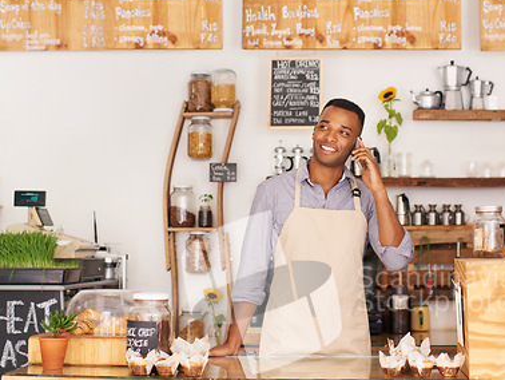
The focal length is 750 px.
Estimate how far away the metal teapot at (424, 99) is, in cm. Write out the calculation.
Edge pixels: (412, 99), (442, 99)
Real span ≈ 17.8 cm
Span in the image = 442 - 412 = 30 px
Distance = focal length · real span / span in the image = 750 · 17.8 / 30 = 445.0 cm
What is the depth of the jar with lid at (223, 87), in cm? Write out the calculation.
Edge pixels: (224, 69), (223, 111)
Real span ≈ 24.3 cm
Span in the image = √((224 - 223)² + (111 - 69)²) = 42 px
Distance = focal length · real span / span in the image = 750 · 24.3 / 42 = 433.9 cm
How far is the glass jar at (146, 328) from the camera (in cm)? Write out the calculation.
Edge pixels: (144, 292), (144, 356)
Real span ≈ 18.0 cm
Span in the image = 356 - 292 = 64 px
Distance = focal length · real span / span in the image = 750 · 18.0 / 64 = 210.9 cm
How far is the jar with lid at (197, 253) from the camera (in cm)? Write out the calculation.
Edge pixels: (198, 233), (198, 274)
Real span ≈ 24.0 cm
Span in the image = 274 - 233 = 41 px
Distance = focal length · real span / span in the image = 750 · 24.0 / 41 = 439.0 cm
